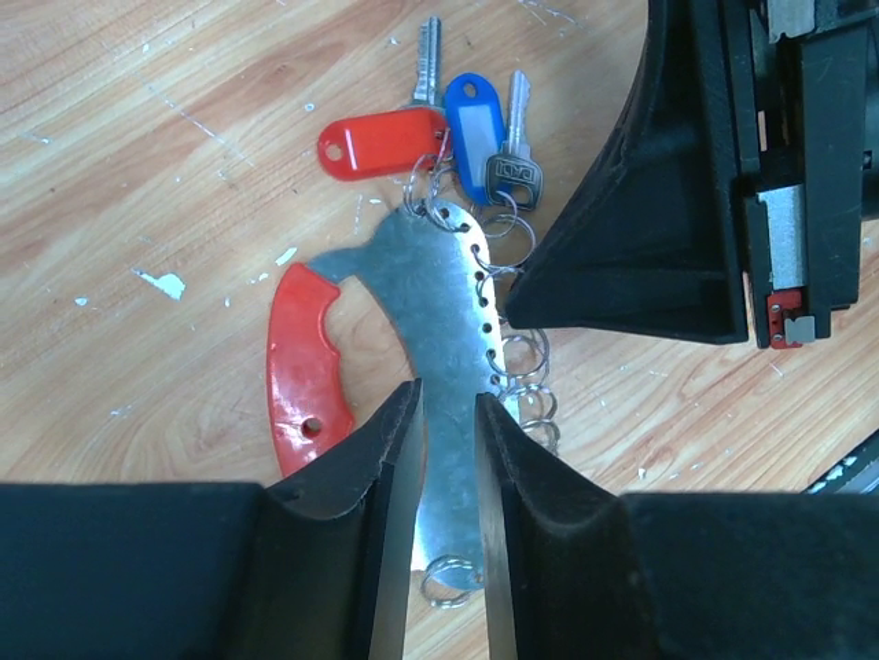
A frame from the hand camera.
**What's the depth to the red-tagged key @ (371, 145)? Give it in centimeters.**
19.5 centimeters.

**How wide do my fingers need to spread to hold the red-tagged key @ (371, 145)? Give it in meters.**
0.022 meters.

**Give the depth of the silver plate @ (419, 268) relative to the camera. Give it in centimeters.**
20.2 centimeters.

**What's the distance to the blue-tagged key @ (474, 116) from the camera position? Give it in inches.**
7.8 inches.

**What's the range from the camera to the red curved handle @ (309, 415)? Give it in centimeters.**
19.6 centimeters.

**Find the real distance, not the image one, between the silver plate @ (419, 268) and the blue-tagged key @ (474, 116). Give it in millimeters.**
60 millimeters.

